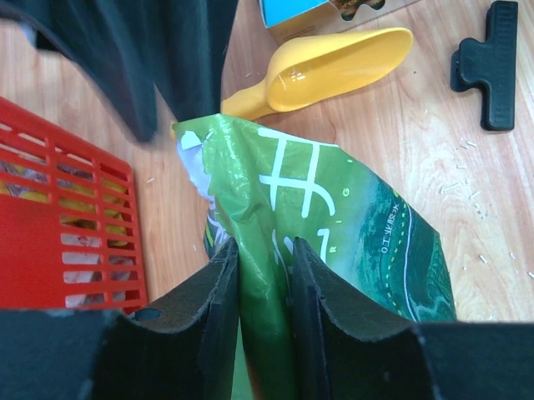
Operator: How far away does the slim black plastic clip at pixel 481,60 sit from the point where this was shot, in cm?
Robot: approx. 27.1 cm
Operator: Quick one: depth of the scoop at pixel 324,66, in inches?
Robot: approx. 11.4 in
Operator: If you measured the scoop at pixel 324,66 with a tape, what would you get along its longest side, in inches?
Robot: approx. 6.1 in
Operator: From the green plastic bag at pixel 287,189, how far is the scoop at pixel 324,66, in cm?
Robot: approx. 19.2 cm
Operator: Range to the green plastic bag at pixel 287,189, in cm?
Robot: approx. 13.3 cm
